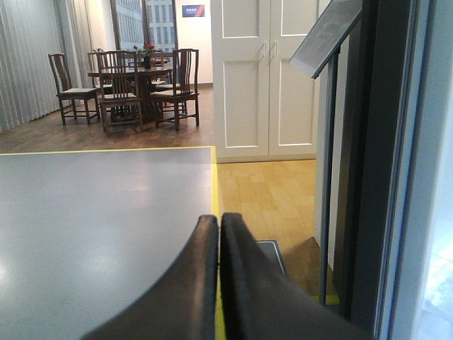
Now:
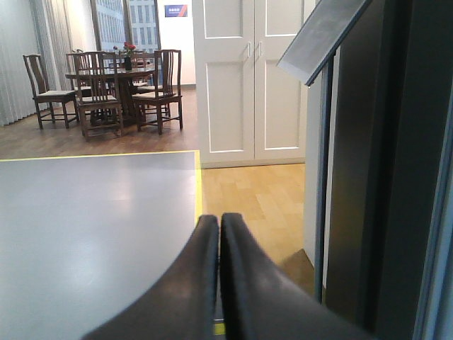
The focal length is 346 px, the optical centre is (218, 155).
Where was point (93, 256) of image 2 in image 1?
[117, 239]
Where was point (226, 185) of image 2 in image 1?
[241, 179]
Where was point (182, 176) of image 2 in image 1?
[199, 169]
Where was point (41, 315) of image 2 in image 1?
[72, 288]
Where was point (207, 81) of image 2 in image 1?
[223, 79]
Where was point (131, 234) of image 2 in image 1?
[151, 221]
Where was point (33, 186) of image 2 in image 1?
[59, 177]
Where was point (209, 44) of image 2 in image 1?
[227, 44]
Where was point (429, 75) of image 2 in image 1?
[390, 65]
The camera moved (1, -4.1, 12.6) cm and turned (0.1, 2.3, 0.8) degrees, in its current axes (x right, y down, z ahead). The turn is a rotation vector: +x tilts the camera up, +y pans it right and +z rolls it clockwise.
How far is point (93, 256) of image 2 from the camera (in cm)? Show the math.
In image 1: (117, 239)
Lens distortion: small
Without the rotation = (117, 239) rotated by (-0.1, -2.3, -0.8) degrees = (103, 242)
Shift in y = 242 - 256 = -14 px
Pixels from centre = 242 - 155 = 87 px
Depth = (focal length * move down - pixels from centre * move ahead) / shift = (346 * (-4.1) - 87 * 12.6) / (-14) = (-1418.6 - 1096.2) / (-14) = -2514.8 / (-14) = 179.6 cm
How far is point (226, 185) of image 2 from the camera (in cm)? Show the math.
In image 1: (241, 179)
Lens distortion: small
Without the rotation = (241, 179) rotated by (-0.1, -2.3, -0.8) degrees = (227, 179)
Shift in y = 179 - 185 = -6 px, too small to triangulate
Depth by eye ~ 265.7 cm
